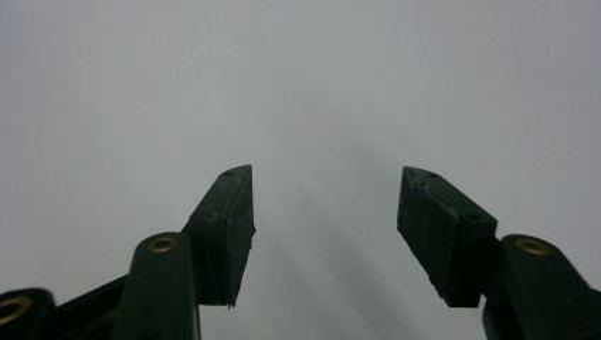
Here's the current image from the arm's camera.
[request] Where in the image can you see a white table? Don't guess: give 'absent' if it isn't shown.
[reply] (x=305, y=91)
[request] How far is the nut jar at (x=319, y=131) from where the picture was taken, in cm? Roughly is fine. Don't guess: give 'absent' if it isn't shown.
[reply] absent
